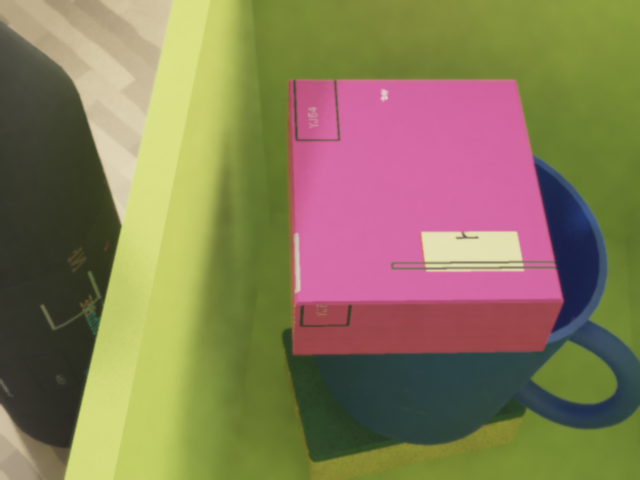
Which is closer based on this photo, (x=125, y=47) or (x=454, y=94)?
(x=454, y=94)

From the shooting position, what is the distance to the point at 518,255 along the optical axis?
1.014 feet

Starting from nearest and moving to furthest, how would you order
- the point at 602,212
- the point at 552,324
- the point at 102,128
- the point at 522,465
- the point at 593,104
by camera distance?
the point at 552,324, the point at 593,104, the point at 522,465, the point at 602,212, the point at 102,128

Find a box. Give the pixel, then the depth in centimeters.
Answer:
(415, 219), 31.6 centimeters

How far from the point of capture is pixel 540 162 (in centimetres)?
38.5

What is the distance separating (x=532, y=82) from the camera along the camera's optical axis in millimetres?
422

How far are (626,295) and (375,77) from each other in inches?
6.78

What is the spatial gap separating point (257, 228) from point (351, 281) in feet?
0.597

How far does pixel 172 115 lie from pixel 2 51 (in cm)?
5.4

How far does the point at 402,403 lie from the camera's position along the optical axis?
385mm

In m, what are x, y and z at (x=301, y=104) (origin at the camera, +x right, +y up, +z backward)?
(-0.006, 0.045, -0.342)

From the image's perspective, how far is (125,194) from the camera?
21.08 inches

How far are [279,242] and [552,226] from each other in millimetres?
163

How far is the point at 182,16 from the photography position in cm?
30.4

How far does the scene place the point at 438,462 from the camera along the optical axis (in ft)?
1.505

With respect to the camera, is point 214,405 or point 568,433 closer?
point 214,405

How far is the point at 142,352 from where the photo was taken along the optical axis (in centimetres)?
25.3

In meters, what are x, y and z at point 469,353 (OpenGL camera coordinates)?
(0.050, -0.038, -0.345)
